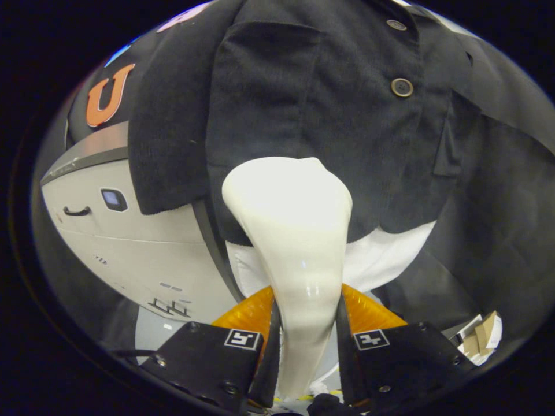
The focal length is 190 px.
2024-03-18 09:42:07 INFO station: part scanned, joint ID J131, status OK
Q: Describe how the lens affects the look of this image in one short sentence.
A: The wide-angle lens gives a strongly curved, fisheye view with dark corners.
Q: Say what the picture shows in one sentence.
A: A gripper with black and orange fingers holds a glossy white object in front of a dark buttoned garment, with a pale grey cabinet-like machine to the left.
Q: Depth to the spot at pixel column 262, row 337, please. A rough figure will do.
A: approximately 70 mm
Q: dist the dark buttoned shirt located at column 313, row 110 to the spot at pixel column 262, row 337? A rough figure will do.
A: approximately 176 mm
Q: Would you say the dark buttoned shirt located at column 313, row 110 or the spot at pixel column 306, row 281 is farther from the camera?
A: the dark buttoned shirt located at column 313, row 110
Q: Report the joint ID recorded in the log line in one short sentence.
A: The joint ID recorded is J131.
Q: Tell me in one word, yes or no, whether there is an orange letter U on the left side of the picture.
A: Yes
